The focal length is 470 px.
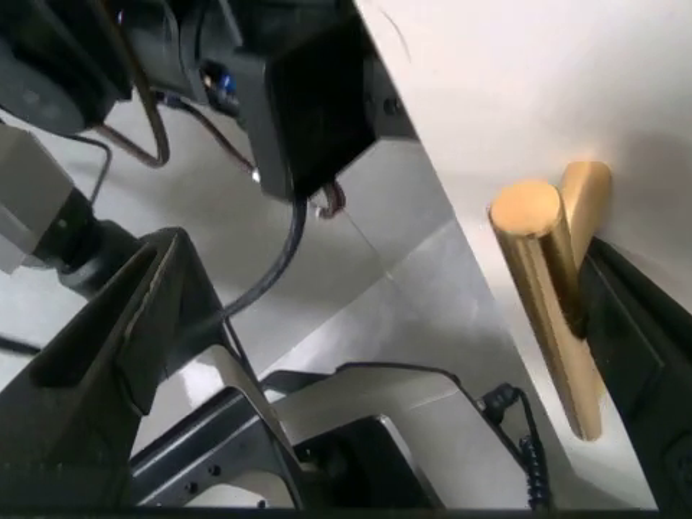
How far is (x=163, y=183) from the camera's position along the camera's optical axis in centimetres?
76.4

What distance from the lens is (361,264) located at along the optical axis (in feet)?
3.48

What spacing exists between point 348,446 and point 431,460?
0.397 feet

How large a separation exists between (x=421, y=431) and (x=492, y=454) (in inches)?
3.98

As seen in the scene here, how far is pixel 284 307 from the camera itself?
1.04m

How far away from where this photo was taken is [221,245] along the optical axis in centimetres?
88.5

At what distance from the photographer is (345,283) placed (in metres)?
1.08

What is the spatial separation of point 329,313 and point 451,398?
1.555ft

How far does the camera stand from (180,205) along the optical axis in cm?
79.8

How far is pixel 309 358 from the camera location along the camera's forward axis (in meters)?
1.12

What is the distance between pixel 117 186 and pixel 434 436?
0.61 metres

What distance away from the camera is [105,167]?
2.323 feet

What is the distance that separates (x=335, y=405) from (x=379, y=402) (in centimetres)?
7.0

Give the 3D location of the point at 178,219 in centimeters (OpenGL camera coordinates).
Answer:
(-28.6, 6.8, -80.6)

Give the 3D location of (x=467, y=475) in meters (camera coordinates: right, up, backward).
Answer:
(0.171, -0.303, -0.665)

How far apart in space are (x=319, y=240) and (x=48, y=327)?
20.12 inches

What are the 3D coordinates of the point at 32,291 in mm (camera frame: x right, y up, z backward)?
(-511, -53, -763)

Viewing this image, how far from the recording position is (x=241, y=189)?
83.7 centimetres
